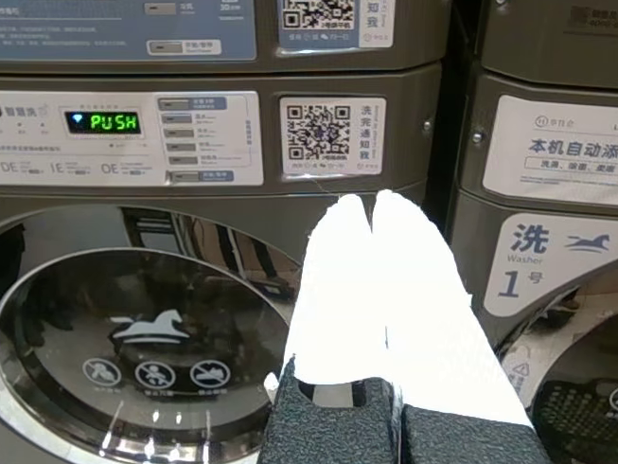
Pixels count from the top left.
(1) Estimate how far from the lens the point at [603, 443] is. I need it in cm. Leave out the unit.
Solution: 85
(2) What's the distance from my viewpoint to the point at [6, 213] (cm)? Leave out the unit.
Solution: 66
(3) Depth to the point at [289, 81], please. I need it in cm. Leave out the unit.
Solution: 56
(4) how far away is the point at [482, 158] from the camera in this shot
I need it in cm. Leave out the unit.
Solution: 61
